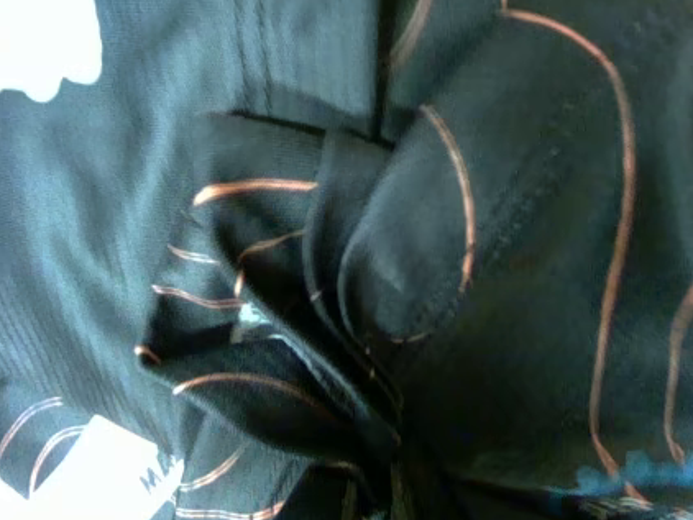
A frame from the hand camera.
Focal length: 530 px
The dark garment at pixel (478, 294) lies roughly 36 millimetres from the fingertips.
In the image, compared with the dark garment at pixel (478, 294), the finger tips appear lower.
